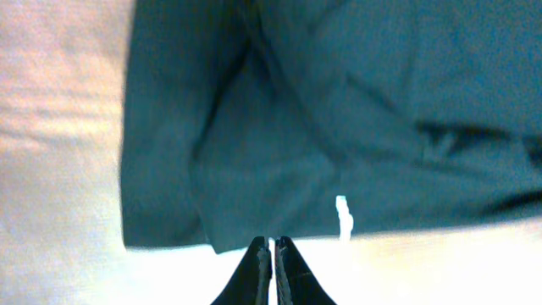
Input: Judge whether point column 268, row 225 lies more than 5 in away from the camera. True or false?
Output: True
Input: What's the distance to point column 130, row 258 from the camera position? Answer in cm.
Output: 21.0 cm
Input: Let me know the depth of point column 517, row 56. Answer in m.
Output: 0.269 m
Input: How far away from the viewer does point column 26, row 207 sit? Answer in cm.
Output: 19.6 cm
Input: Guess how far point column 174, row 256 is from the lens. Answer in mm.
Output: 216 mm
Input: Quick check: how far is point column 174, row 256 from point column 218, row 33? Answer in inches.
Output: 7.1 in
